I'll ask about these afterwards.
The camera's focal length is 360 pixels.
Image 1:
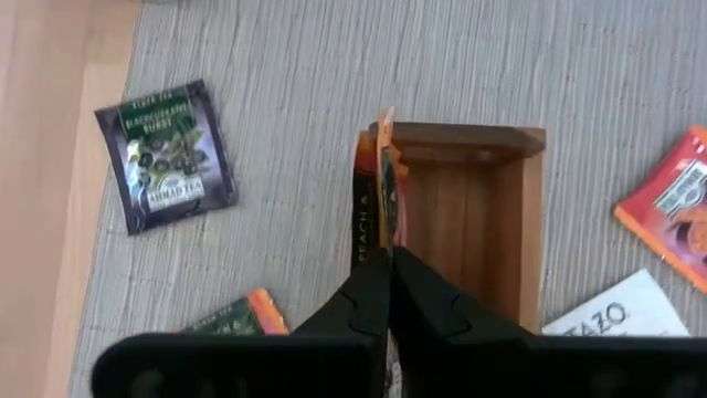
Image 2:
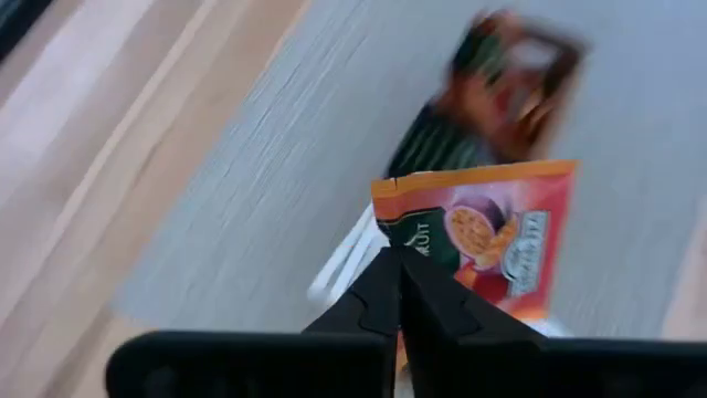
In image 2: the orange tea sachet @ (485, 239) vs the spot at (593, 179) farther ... the spot at (593, 179)
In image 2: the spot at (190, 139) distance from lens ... 11.8 inches
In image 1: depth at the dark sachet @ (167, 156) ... 8.0 inches
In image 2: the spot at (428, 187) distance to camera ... 4.3 inches
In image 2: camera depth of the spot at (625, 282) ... 9.9 inches
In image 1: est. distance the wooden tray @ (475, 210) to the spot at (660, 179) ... 3.9 inches
